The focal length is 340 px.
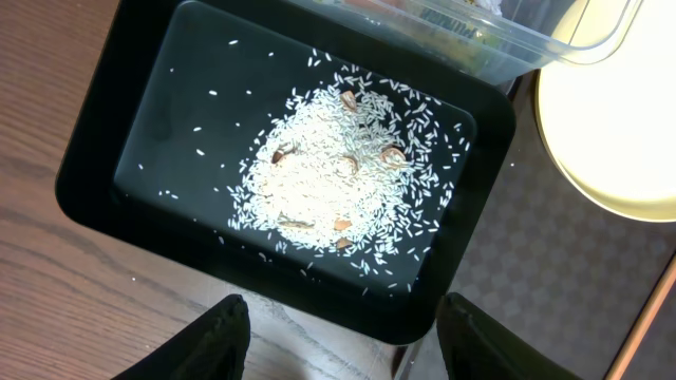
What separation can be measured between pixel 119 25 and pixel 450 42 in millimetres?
212

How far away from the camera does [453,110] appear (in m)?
0.261

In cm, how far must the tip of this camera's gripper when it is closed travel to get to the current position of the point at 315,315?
14.5

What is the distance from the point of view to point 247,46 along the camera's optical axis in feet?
0.843

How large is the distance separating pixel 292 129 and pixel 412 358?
20.4 centimetres

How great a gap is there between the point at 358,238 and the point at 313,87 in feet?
0.394

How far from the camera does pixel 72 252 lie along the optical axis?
0.269m

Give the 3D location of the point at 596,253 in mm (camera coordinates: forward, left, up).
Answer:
(269, -203, -50)

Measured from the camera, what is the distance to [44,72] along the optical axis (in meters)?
0.261

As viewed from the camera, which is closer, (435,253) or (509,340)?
(509,340)

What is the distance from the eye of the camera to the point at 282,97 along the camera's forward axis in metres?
0.259

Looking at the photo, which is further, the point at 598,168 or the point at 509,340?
the point at 598,168

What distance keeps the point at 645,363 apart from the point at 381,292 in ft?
0.728

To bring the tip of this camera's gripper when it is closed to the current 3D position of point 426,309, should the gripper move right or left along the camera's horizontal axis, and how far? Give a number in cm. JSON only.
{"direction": "right", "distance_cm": 6.3}

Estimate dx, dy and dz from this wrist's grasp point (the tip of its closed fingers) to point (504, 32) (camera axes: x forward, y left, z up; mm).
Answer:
(66, -78, 109)

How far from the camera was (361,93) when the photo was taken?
0.260 m

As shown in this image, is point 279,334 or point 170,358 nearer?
point 170,358

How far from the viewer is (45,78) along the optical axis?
261 millimetres

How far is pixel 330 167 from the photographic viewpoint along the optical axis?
261 mm

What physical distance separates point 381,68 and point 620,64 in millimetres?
182

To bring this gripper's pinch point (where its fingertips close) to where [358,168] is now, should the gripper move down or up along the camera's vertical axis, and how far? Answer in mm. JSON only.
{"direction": "up", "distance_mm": 51}

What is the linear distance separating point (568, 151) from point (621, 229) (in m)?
0.077

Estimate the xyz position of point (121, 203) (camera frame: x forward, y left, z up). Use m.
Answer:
(0.264, 0.169, -0.010)

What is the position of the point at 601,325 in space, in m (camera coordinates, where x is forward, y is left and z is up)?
(0.273, -0.210, -0.108)

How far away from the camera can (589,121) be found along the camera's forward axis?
26.0 cm
